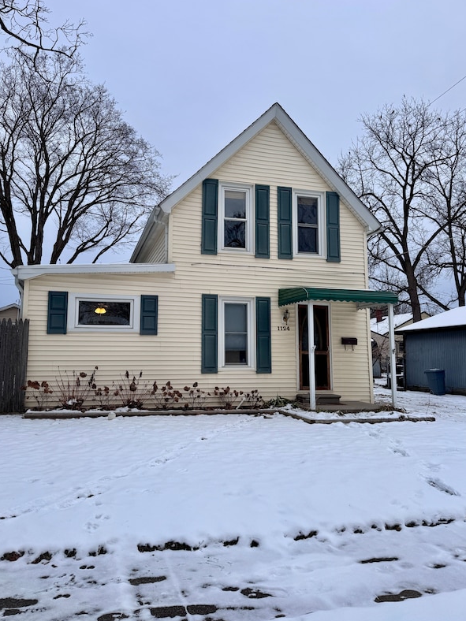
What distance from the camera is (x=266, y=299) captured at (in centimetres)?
1151

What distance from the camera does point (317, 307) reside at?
39.3ft

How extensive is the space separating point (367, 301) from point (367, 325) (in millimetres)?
1472

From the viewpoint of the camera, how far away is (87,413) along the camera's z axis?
9646mm

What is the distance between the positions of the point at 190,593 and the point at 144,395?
7698mm

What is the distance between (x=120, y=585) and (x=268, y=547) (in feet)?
3.90

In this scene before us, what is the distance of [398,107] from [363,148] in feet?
9.11

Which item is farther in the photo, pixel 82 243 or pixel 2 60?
pixel 82 243

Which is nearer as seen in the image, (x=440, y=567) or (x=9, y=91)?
(x=440, y=567)

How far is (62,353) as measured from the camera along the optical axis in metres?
10.2

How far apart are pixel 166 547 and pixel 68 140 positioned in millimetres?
20853

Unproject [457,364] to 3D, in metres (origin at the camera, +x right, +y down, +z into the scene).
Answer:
(7.84, 1.88, 16.64)

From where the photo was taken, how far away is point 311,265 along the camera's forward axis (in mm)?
11944

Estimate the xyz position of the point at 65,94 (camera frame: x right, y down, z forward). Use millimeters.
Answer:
(-7140, -9202, 19926)

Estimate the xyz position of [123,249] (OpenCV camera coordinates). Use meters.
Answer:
(-6.22, -3.47, 26.82)

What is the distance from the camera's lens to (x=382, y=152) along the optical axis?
26.7 metres

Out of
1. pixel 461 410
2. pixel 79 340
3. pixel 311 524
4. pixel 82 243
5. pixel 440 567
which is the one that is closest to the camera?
pixel 440 567

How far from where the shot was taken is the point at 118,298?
34.7 feet

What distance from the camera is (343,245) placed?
12.3m

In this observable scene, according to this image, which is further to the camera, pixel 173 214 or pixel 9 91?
pixel 9 91

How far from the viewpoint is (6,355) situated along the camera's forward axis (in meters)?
9.83

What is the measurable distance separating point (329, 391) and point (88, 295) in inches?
243

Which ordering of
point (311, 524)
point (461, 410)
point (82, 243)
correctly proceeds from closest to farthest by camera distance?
point (311, 524)
point (461, 410)
point (82, 243)
